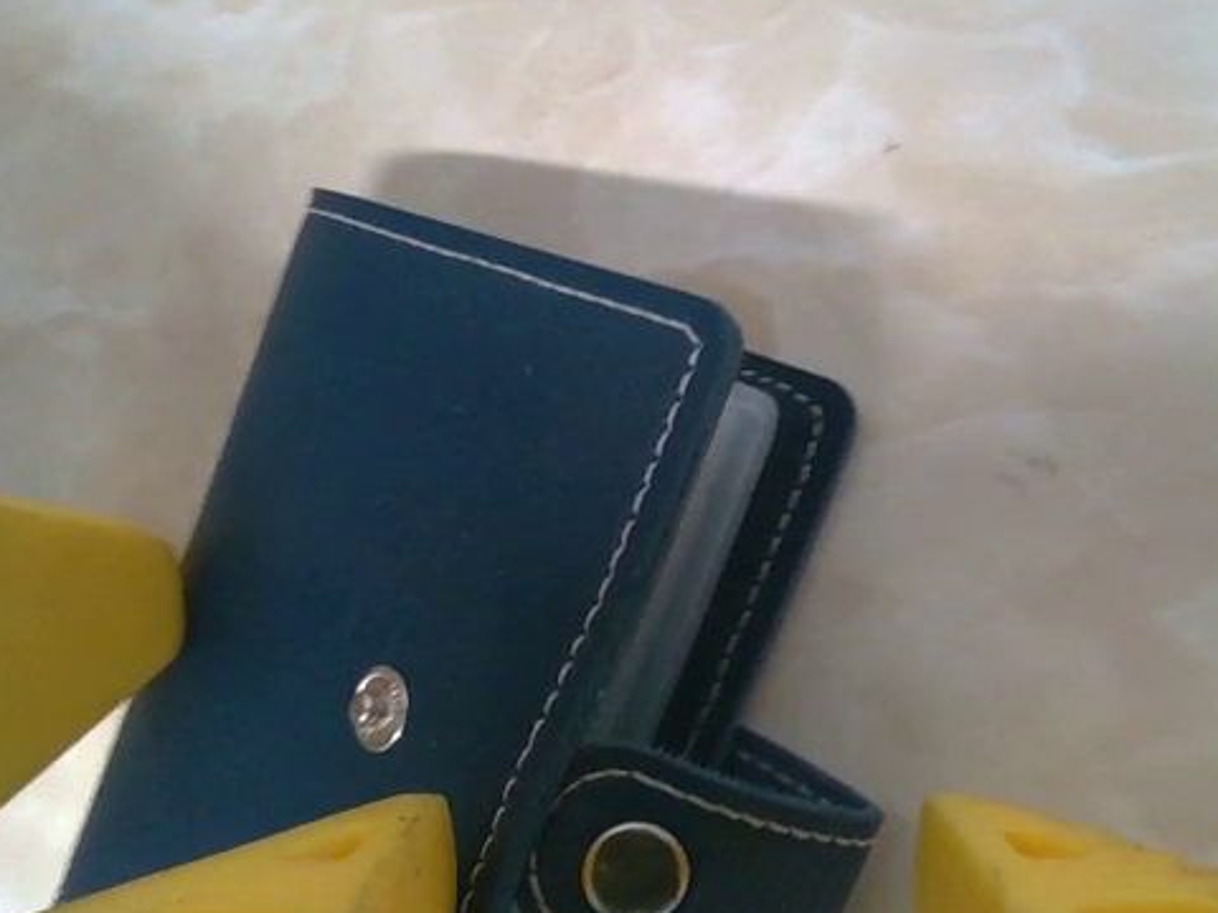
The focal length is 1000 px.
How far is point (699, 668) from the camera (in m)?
0.12
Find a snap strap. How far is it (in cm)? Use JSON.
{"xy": [683, 876], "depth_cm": 9.6}
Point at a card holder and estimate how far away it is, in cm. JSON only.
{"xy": [463, 508], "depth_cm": 10.4}
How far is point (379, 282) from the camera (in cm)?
11.6
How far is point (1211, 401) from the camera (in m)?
0.10
